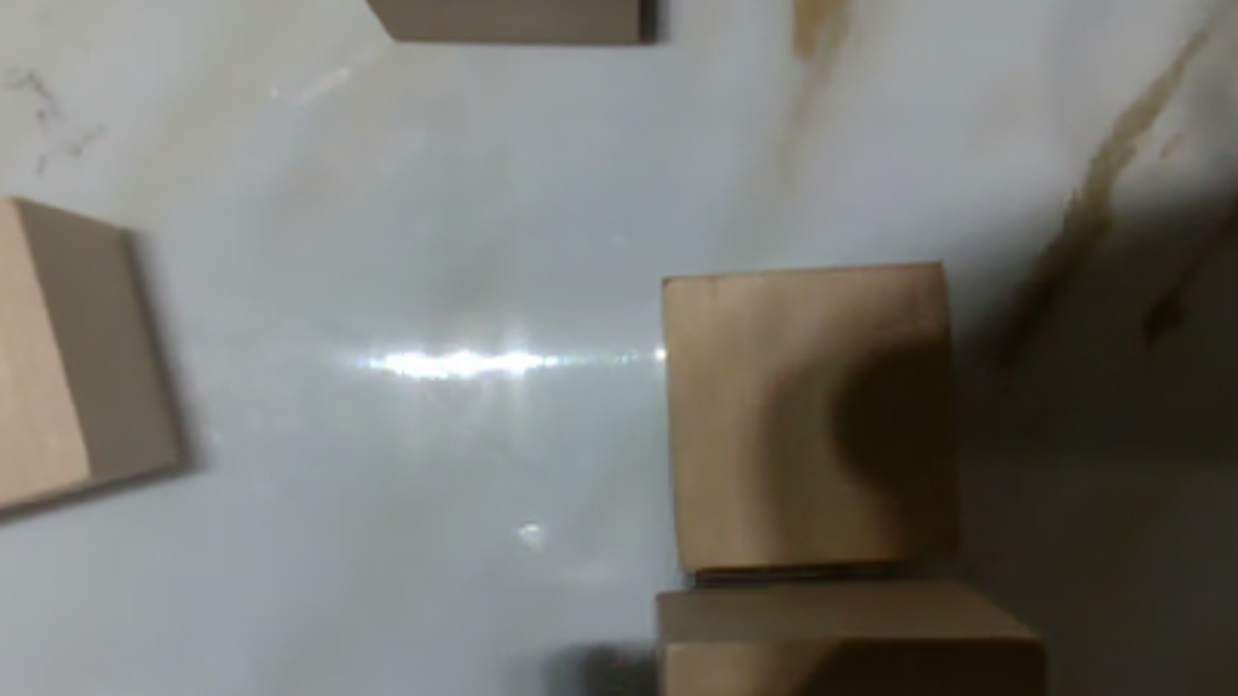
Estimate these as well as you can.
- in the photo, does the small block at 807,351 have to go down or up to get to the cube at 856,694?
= down
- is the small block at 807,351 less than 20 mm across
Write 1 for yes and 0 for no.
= 0
